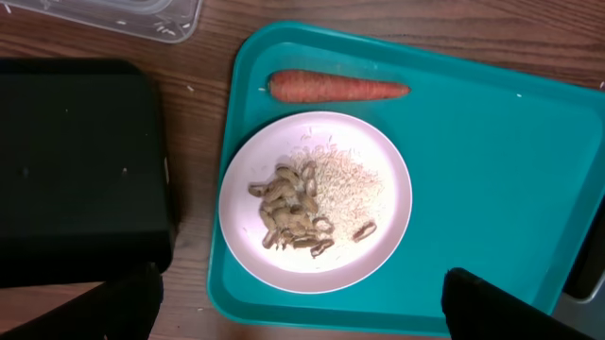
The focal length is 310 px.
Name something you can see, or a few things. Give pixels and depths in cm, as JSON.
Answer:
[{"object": "plate", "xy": [248, 165], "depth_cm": 28.4}]

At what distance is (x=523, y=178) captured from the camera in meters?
0.337

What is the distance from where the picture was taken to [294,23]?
0.854ft

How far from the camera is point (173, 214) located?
0.293m

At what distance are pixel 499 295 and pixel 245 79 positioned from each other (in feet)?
0.818

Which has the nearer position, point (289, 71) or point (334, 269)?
point (289, 71)

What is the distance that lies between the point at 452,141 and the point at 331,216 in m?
0.148

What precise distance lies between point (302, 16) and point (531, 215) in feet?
1.097

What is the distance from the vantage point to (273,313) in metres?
0.345

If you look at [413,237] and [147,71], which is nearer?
[147,71]

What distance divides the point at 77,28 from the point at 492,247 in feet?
1.541

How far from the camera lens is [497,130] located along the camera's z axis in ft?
1.045

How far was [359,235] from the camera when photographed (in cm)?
31.9

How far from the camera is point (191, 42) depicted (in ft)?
0.863

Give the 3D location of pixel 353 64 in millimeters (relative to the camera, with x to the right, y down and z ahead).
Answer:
(45, -99, 283)

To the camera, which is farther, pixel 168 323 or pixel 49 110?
pixel 168 323

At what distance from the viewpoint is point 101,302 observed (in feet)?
0.224

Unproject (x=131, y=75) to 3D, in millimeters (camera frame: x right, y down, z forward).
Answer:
(-147, -82, 261)
